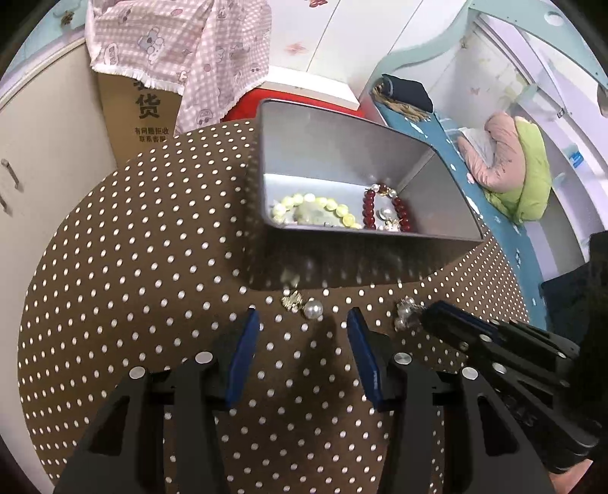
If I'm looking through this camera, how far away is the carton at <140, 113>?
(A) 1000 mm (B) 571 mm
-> B
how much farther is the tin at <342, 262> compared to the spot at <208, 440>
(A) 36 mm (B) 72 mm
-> B
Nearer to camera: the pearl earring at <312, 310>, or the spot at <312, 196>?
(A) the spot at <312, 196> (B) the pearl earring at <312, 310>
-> B
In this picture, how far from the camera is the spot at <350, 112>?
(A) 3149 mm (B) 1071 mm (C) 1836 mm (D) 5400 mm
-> B
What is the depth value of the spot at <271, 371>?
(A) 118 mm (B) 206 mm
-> A
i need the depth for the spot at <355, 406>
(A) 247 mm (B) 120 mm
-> B
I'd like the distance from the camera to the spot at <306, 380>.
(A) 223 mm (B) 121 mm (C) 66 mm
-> B
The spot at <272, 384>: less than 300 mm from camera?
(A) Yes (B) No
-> A
